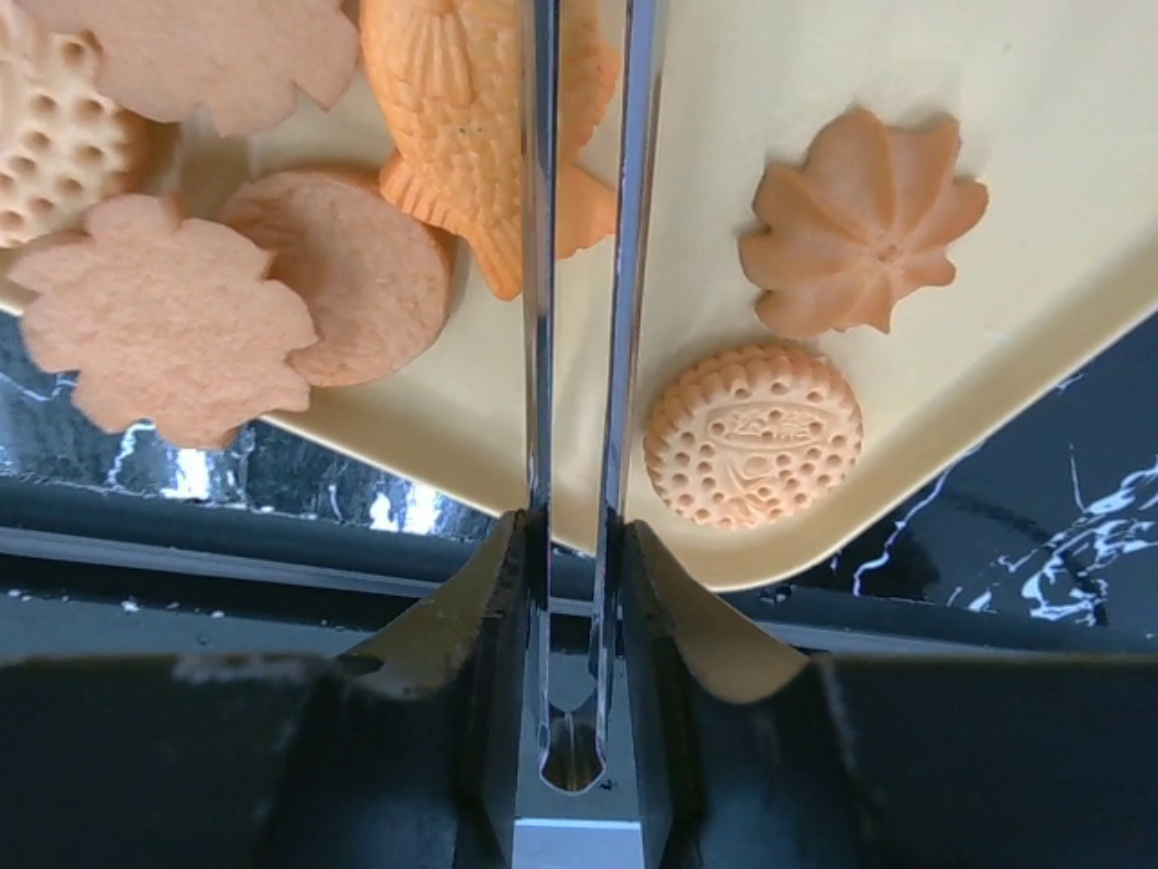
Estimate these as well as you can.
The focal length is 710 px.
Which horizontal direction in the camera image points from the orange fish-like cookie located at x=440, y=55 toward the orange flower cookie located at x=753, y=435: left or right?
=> right
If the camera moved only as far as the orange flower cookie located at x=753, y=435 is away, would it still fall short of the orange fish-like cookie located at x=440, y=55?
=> no
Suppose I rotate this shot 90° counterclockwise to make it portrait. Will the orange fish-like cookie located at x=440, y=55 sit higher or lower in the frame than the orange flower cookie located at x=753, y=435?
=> lower
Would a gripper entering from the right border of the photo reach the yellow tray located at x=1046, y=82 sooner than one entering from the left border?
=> yes
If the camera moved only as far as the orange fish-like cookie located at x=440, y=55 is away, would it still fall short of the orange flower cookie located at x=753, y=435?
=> yes
